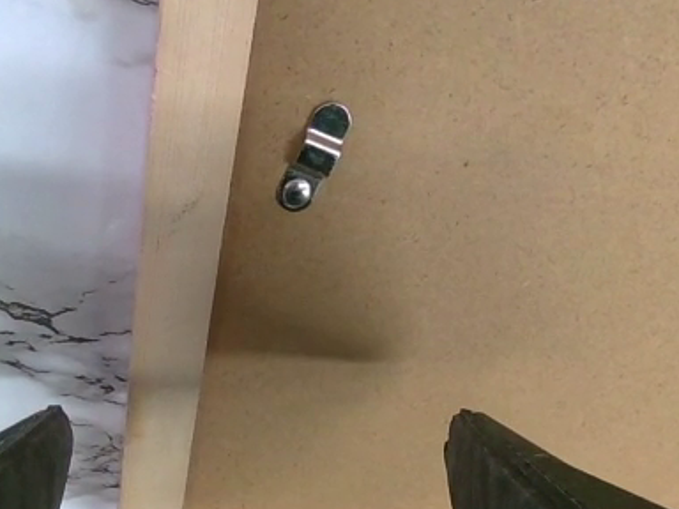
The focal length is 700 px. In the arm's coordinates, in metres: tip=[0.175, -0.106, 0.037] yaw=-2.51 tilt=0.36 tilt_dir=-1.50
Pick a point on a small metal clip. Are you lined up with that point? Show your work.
Small metal clip: pixel (331, 121)
Where the gripper would land: (247, 375)
Gap right in the picture ≈ 0.019 m
Gap up in the picture ≈ 0.059 m
Picture right, in the arm's axes = (cos(yaw), sin(yaw)) = (cos(-2.51), sin(-2.51)) = (-0.807, -0.590)
Picture up, in the arm's axes = (-sin(yaw), cos(yaw)) = (0.590, -0.807)
Move = gap right × picture right + gap up × picture up = 0.019 × (-0.807, -0.590) + 0.059 × (0.590, -0.807) = (0.019, -0.059) m
Target = tip + move = (0.175, -0.106) + (0.019, -0.059) = (0.194, -0.165) m
Length of the move = √(0.019² + (-0.059)²) = 0.062 m
Lined up (within 0.02 m)? 0.062 ≥ 0.02, so no
